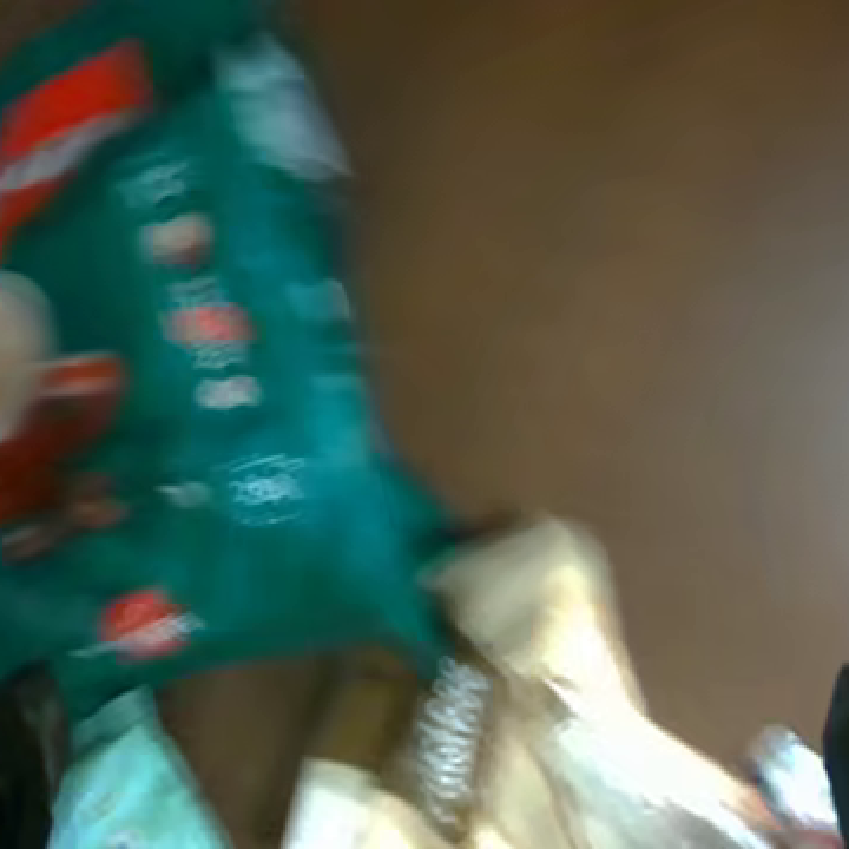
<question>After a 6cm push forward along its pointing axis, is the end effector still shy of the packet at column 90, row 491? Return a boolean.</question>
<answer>True</answer>
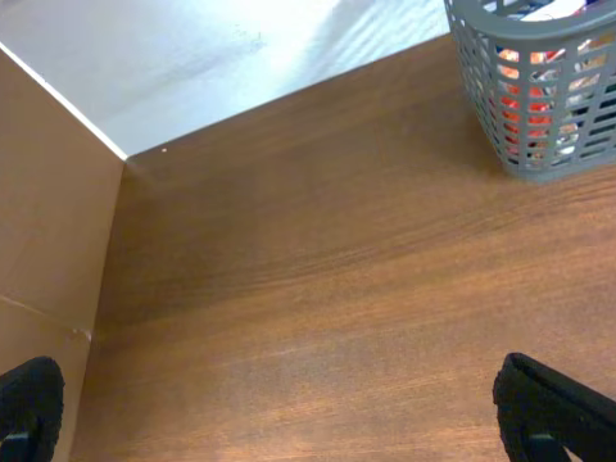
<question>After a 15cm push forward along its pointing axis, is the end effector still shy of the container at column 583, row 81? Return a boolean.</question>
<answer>True</answer>
